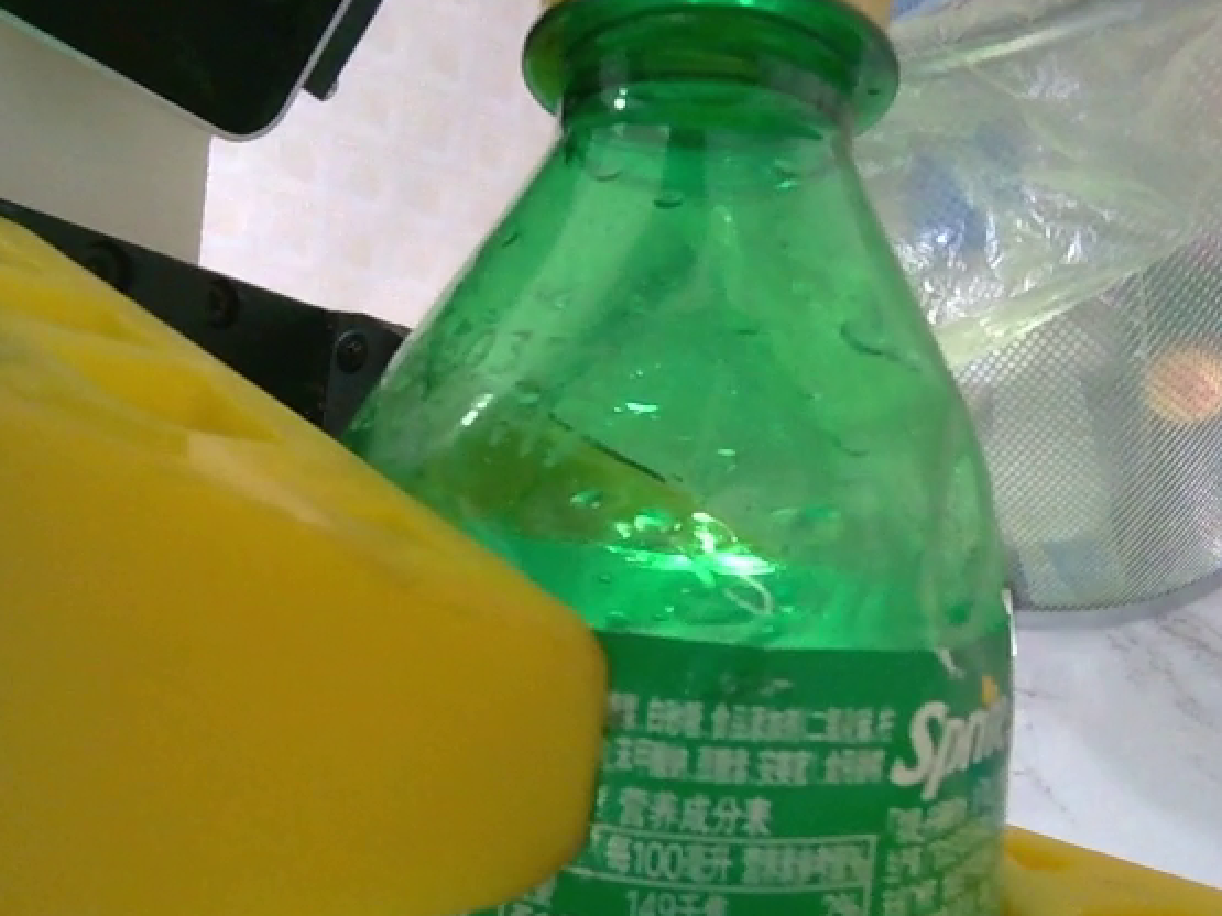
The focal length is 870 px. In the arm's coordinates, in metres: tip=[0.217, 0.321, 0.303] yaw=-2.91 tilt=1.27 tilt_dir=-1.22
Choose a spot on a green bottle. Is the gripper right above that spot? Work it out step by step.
Green bottle: pixel (677, 395)
Spot straight below the gripper: (634, 859)
Error right in the image ≈ 0.021 m
Error up in the image ≈ 0.020 m
Image right, in the arm's axes = (cos(yaw), sin(yaw)) = (cos(-2.91), sin(-2.91)) = (-0.973, -0.230)
Image up, in the arm's axes = (-sin(yaw), cos(yaw)) = (0.230, -0.973)
Move = error right × image right + error up × image up = 0.021 × (-0.973, -0.230) + 0.020 × (0.230, -0.973) = (-0.016, -0.024) m
Target = tip + move = (0.217, 0.321) + (-0.016, -0.024) = (0.201, 0.297) m
Distance to move = √((-0.016)² + (-0.024)²) = 0.029 m
Lined up (within 0.02 m)? 0.029 ≥ 0.02, so no
